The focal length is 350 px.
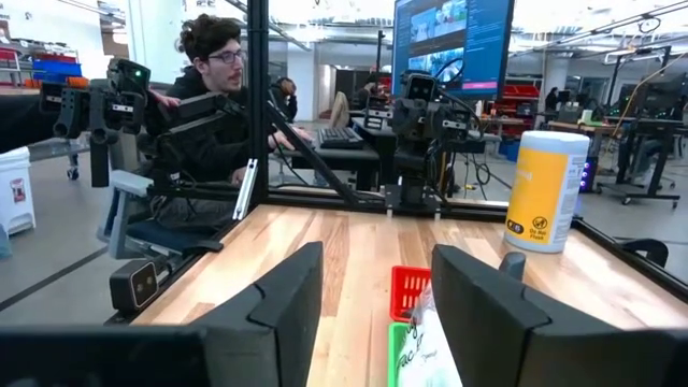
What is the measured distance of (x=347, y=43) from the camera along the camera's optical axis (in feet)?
16.188

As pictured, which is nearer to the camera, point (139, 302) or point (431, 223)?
point (139, 302)

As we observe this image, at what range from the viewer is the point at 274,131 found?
840 mm

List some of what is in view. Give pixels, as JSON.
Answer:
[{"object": "person", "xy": [216, 75]}]

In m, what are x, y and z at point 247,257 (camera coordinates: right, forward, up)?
(-0.156, 0.566, -0.101)

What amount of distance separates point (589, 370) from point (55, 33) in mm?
5488

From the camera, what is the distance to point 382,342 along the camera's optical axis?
389 mm

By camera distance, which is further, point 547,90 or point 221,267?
point 547,90

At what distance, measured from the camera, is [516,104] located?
4.891 metres

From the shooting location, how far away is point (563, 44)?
479.2 cm

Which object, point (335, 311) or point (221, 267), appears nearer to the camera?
point (335, 311)

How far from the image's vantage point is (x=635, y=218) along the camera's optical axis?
3.396m

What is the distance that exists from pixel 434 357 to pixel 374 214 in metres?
0.547

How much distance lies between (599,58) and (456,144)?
18.666ft

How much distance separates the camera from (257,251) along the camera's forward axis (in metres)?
0.594

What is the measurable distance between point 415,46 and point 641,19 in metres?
4.933

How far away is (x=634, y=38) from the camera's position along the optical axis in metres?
4.629

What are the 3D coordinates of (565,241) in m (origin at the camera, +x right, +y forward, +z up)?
(0.450, 0.703, -0.094)
